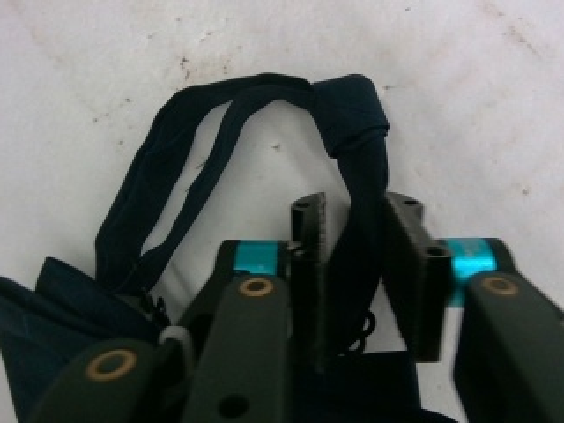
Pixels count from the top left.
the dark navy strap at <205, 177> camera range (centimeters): 11.6
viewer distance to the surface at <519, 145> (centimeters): 10.6
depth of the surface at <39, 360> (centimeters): 9.5
